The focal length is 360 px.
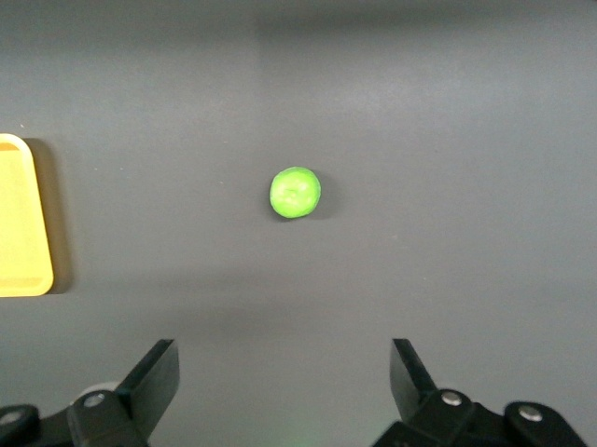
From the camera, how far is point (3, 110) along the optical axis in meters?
0.57

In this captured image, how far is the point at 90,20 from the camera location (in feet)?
1.79

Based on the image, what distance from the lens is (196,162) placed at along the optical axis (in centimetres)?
57.6

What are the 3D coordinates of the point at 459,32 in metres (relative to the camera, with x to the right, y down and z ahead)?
(0.234, -0.285, 0.527)

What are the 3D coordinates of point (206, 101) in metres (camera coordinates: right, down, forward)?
(-0.146, -0.191, 0.559)

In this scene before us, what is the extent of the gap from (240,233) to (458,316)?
1.280 ft

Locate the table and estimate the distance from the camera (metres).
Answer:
(284, 368), 0.633 metres

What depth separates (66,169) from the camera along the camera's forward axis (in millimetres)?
586

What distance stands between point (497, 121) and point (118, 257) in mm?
648

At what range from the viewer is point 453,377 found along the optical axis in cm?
62.3

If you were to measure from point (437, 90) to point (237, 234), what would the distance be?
38.4cm

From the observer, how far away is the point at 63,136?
1.894ft

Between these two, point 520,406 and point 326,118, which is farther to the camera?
point 326,118

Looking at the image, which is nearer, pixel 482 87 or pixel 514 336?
pixel 482 87

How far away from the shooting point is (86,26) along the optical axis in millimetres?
547

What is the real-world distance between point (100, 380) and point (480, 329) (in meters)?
0.68

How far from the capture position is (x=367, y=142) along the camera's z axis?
560 mm

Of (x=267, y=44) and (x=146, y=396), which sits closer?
(x=146, y=396)
